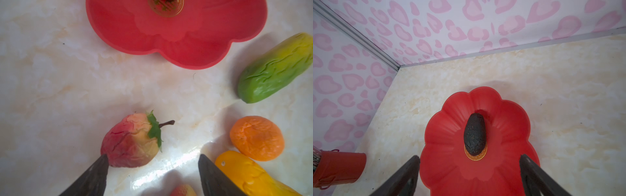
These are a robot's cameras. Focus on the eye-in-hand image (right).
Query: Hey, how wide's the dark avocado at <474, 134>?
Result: 5.0 cm
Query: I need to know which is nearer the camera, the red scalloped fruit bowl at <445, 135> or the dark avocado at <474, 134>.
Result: the dark avocado
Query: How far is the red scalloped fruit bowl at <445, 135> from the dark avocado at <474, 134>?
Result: 10.1 cm
